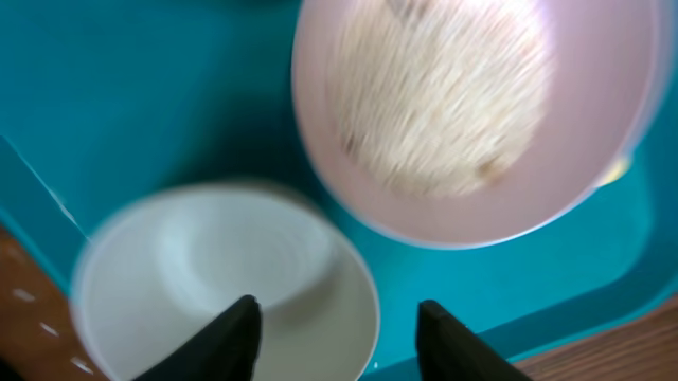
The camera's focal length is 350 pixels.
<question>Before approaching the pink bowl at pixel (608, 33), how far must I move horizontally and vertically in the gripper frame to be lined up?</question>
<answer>9.3 centimeters right, 7.0 centimeters up.</answer>
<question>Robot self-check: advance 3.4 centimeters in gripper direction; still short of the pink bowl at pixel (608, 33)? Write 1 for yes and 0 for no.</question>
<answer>1</answer>
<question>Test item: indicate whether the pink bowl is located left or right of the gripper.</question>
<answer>Right.</answer>
